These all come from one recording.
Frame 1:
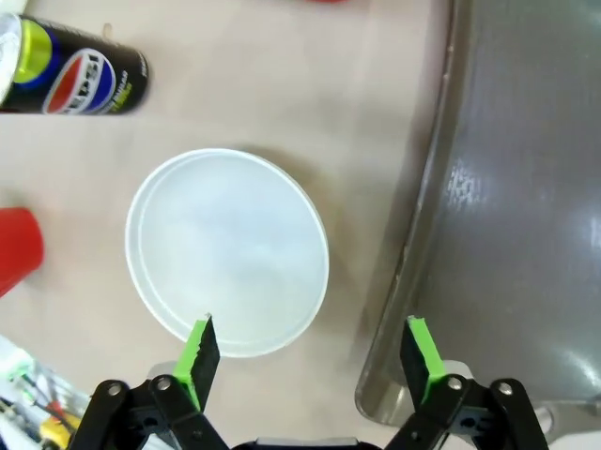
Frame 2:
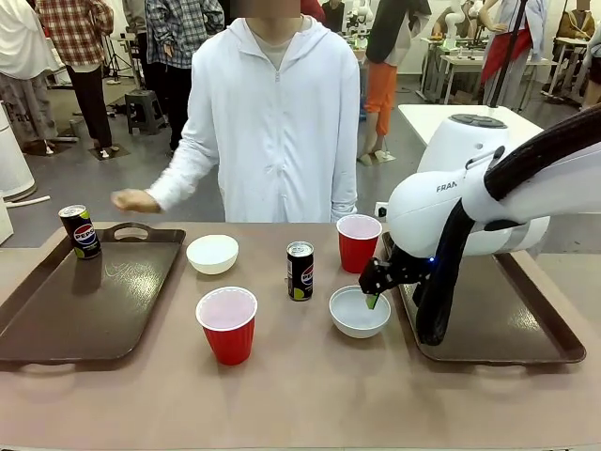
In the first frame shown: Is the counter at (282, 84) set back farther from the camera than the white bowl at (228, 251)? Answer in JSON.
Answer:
{"value": false}
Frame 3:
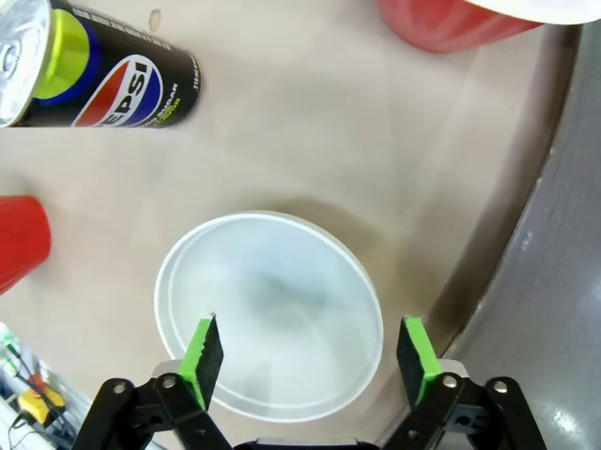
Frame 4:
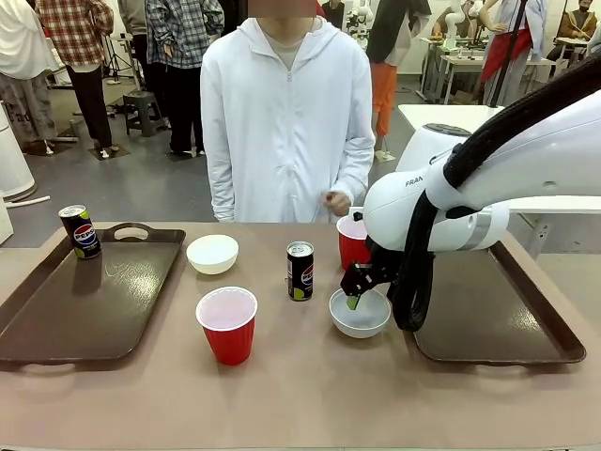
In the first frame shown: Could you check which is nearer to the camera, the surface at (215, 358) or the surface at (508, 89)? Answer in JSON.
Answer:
{"value": "surface at (215, 358)"}
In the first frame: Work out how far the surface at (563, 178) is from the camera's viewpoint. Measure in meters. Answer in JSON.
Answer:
{"value_m": 0.171}
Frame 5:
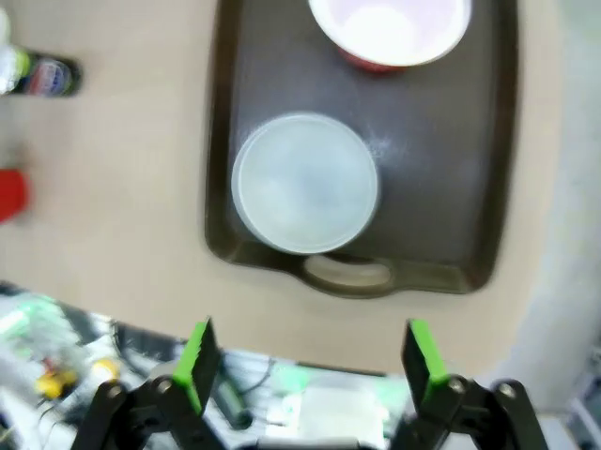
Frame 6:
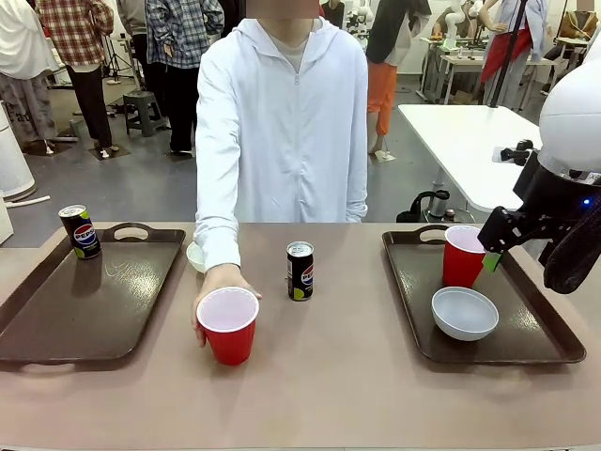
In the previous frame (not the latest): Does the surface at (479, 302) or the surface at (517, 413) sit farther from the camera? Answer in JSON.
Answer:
{"value": "surface at (479, 302)"}
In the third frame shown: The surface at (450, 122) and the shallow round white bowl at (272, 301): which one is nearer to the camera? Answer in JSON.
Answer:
{"value": "surface at (450, 122)"}
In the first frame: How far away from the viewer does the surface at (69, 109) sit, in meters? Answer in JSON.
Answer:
{"value_m": 0.144}
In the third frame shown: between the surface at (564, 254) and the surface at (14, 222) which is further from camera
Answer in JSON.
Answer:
{"value": "surface at (14, 222)"}
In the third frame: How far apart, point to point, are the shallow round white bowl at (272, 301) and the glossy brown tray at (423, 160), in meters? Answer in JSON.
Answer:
{"value_m": 0.118}
